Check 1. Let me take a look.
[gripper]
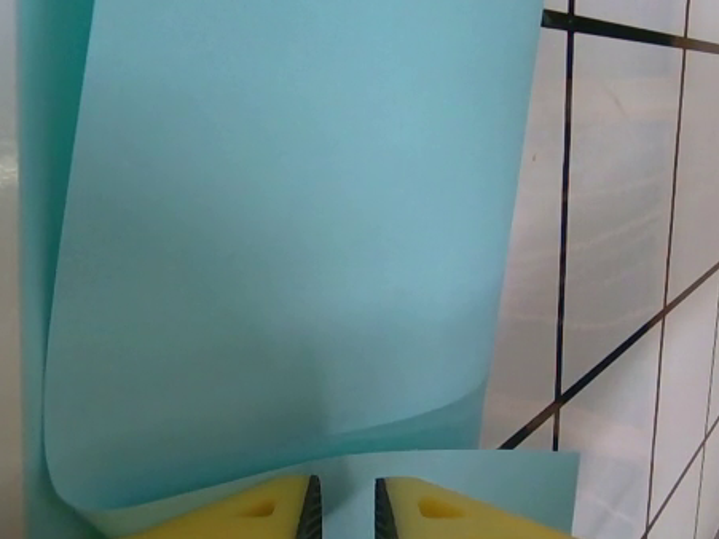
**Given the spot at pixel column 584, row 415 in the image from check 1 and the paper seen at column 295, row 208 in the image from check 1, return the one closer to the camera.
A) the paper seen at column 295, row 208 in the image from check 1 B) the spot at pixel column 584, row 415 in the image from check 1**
A

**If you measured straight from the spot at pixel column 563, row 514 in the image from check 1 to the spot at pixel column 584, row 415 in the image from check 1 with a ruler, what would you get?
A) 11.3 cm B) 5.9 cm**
B

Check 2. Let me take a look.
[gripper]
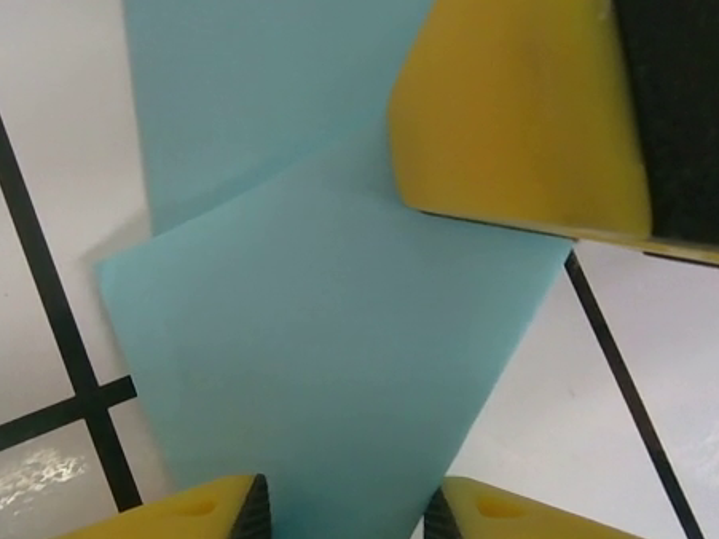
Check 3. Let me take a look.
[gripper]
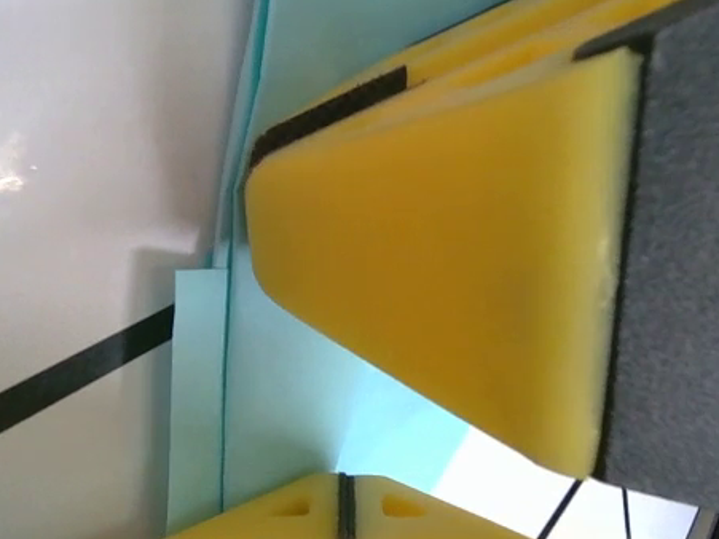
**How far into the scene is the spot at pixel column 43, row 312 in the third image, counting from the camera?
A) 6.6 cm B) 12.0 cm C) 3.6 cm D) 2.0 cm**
A

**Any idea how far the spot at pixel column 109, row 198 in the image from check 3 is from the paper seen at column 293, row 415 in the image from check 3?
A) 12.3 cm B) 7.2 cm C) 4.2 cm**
C

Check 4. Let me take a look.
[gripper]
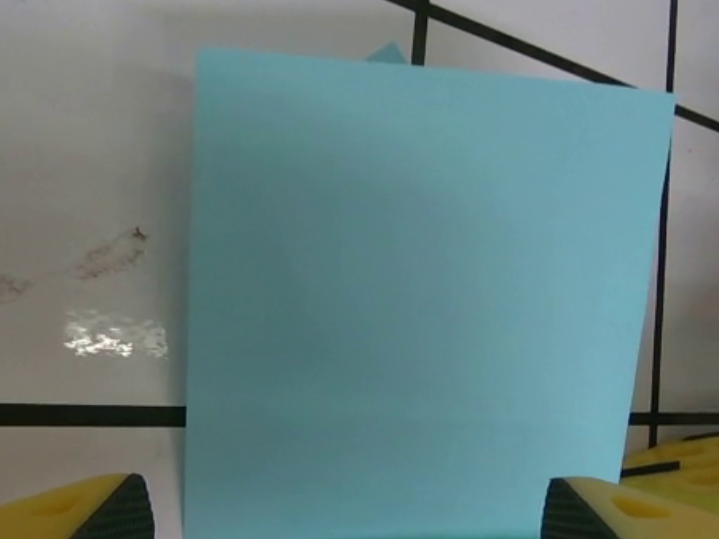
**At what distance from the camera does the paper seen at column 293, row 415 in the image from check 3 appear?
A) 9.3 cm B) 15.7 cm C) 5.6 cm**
A

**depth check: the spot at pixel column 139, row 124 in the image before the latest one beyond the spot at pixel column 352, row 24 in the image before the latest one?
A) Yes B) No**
B

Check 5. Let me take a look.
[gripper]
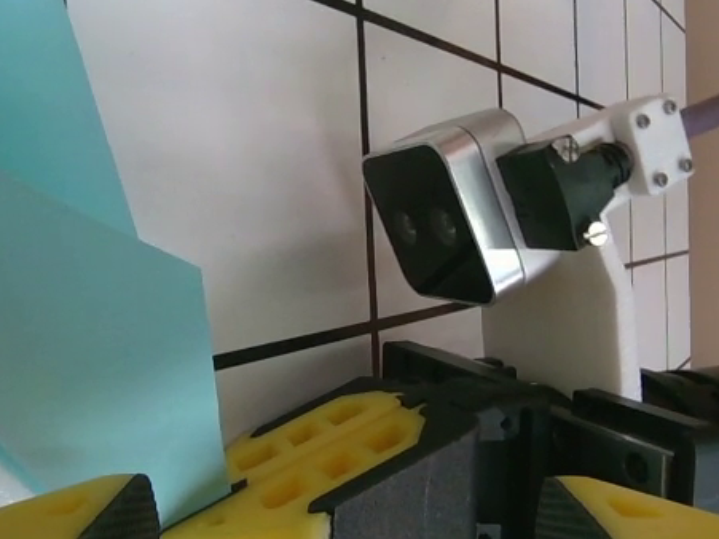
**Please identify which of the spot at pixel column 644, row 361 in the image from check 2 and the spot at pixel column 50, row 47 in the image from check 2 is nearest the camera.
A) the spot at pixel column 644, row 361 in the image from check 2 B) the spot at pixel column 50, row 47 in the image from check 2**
B

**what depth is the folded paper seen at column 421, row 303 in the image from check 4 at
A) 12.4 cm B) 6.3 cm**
A

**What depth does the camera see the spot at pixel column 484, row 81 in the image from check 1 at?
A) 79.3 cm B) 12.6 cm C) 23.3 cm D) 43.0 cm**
B

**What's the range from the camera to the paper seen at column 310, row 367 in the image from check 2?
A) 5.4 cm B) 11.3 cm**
B

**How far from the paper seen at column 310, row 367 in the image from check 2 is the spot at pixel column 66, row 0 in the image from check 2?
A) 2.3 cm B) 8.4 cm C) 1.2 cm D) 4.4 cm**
B

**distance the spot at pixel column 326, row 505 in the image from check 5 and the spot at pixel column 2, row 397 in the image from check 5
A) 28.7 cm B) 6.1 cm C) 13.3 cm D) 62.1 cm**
B

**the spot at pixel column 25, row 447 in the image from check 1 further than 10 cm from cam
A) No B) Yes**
A

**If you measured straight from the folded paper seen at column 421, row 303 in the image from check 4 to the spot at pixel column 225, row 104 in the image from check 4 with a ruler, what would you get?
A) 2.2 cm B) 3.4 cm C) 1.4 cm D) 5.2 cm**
D

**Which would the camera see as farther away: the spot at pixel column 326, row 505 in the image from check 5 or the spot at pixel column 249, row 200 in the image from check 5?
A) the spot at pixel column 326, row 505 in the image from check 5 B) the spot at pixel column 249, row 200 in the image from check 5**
B

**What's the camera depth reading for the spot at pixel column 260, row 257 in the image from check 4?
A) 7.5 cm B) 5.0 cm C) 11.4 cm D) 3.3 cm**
C

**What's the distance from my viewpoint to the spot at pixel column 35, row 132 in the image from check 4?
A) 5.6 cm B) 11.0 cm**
B

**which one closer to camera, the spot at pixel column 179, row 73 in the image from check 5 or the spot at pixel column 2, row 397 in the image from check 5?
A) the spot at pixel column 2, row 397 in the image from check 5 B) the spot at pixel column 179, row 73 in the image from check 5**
A

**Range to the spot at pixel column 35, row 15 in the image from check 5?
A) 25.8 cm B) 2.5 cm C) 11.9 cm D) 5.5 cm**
C

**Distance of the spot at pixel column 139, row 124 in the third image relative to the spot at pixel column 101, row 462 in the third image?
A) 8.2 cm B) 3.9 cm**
B

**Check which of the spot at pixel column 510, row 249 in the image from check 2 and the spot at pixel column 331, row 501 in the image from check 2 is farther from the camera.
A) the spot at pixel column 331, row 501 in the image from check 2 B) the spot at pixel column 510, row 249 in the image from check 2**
B

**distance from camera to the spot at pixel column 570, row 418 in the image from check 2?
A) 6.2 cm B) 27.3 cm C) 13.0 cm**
C

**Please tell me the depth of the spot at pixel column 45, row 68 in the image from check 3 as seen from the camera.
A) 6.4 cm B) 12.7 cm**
A

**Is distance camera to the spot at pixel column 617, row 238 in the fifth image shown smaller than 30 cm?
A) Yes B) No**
B

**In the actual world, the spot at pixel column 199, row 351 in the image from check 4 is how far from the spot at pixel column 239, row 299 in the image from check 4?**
1.3 cm

